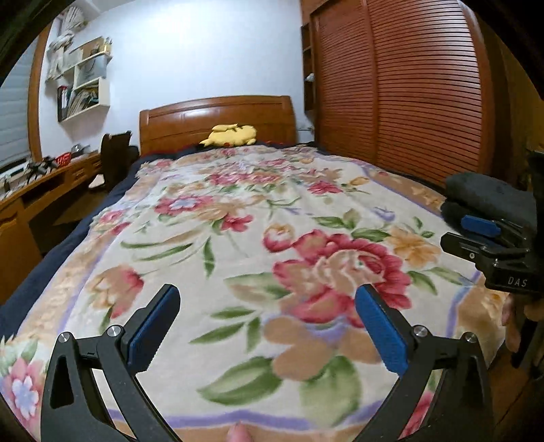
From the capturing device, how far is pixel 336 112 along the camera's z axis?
1317 mm

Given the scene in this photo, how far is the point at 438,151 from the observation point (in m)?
0.650

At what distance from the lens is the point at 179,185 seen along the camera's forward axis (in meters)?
0.884

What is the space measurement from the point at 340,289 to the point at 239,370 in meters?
0.200

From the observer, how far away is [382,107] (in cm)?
89.6

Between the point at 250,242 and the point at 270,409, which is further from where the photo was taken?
the point at 250,242

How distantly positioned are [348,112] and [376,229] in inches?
43.21

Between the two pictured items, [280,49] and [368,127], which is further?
[280,49]

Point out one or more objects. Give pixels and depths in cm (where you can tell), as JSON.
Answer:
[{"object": "navy sheet", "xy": [50, 258]}, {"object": "floral blanket", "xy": [258, 217], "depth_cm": 56.6}]

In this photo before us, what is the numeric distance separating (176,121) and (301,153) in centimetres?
110.5

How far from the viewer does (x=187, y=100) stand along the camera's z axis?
60.98 inches

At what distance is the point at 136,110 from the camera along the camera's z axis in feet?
4.709

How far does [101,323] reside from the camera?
23.8cm

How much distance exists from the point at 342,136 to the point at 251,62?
1.167 meters

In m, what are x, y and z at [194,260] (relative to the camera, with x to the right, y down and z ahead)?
(-0.145, 0.063, 0.401)

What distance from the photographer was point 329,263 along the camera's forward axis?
1.248 ft

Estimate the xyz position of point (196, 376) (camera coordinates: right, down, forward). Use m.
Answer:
(-0.083, 0.173, 0.193)

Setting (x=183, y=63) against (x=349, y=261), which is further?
(x=183, y=63)
